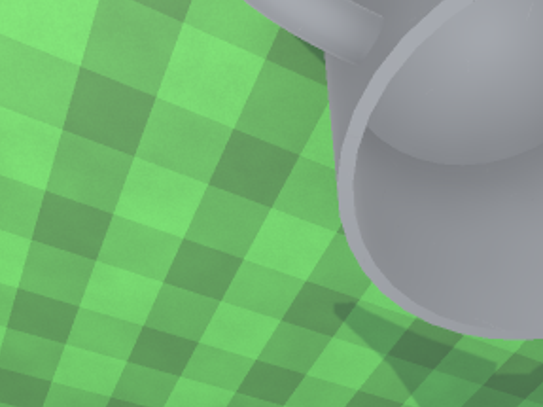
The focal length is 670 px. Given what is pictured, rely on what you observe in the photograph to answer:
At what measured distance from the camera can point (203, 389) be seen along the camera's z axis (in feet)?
0.909

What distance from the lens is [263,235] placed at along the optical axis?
23.0 cm

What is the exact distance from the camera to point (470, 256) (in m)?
0.169

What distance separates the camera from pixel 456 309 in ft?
0.493

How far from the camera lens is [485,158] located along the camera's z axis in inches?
8.07

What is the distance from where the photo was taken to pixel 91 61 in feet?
0.642

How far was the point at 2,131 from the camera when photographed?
8.25 inches
